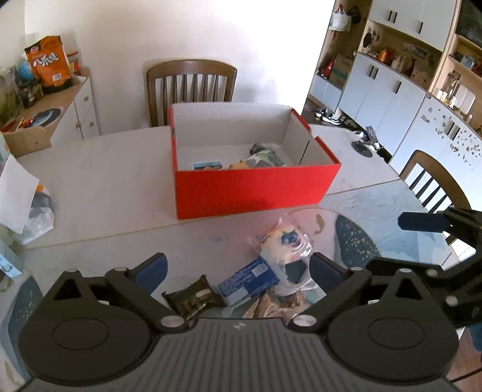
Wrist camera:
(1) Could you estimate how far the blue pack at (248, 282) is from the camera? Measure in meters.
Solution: Approximately 0.283 meters.
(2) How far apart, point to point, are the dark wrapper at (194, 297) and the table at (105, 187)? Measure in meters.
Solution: Approximately 0.282 meters.
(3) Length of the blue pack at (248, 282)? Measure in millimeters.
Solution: Approximately 76 millimeters.
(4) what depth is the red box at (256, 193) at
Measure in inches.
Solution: Approximately 14.2 inches.
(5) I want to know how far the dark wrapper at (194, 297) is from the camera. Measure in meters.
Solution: Approximately 0.255 meters.
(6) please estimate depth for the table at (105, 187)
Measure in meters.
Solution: Approximately 0.385 meters.
